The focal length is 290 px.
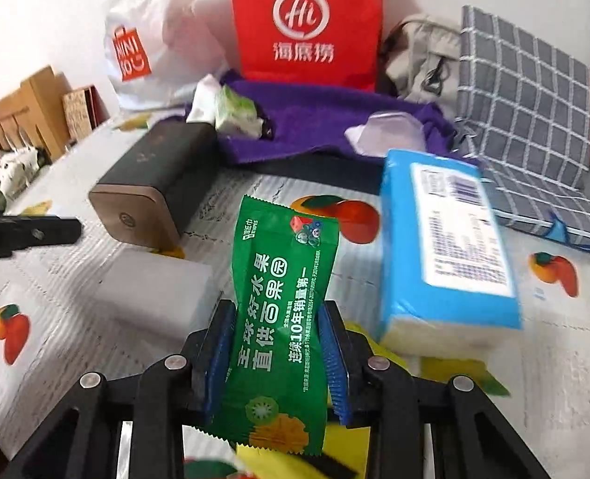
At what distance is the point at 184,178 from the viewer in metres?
0.226

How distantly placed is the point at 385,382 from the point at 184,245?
210 millimetres

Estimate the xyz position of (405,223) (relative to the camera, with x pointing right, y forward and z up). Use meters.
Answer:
(0.070, 0.172, 0.010)

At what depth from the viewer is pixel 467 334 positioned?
13.3 centimetres

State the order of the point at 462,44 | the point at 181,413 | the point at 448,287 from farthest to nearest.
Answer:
the point at 462,44 > the point at 448,287 > the point at 181,413

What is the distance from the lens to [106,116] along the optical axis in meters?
0.702

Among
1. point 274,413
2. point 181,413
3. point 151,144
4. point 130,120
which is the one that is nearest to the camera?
point 181,413

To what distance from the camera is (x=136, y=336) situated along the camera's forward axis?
177mm

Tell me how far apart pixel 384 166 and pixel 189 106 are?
0.277 metres

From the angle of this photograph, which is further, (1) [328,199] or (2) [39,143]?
(2) [39,143]

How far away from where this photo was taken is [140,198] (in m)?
0.192

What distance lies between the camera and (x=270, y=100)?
0.417 metres

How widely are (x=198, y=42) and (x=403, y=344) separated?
494 mm

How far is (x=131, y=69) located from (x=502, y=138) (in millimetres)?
582

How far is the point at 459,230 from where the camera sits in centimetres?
16.7

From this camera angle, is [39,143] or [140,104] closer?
[140,104]

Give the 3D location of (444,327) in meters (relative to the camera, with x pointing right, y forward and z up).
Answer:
(0.079, 0.132, -0.046)

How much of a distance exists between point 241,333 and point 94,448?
0.238 ft

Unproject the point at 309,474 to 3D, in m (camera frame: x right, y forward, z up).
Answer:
(0.009, 0.102, -0.111)

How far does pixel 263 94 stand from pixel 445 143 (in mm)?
286

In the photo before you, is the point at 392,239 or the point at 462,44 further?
the point at 462,44

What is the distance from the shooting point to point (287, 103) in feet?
1.359

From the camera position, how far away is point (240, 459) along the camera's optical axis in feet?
0.417
